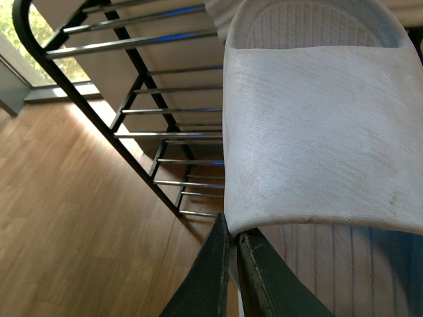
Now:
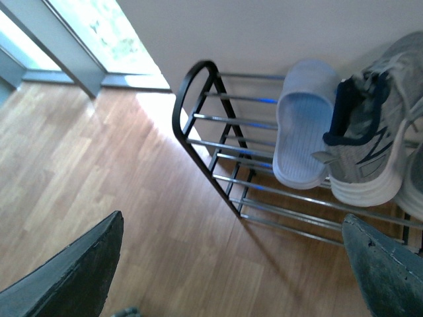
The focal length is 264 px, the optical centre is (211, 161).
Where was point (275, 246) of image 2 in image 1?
hidden
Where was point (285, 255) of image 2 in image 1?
hidden
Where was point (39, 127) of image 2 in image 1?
out of view
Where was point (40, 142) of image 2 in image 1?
out of view
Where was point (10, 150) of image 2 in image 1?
out of view
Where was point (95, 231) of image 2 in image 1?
on the gripper
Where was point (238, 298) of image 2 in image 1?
out of view
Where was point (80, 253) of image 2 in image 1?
on the gripper
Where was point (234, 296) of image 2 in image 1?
out of view
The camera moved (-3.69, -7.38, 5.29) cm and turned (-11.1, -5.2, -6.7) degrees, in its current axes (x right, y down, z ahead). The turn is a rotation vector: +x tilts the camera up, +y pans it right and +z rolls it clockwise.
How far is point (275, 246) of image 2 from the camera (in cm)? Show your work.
Match in image 1: hidden, so can't triangulate
Estimated depth ≈ 85.6 cm
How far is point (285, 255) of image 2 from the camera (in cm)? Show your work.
Match in image 1: hidden, so can't triangulate
Estimated depth ≈ 83.1 cm
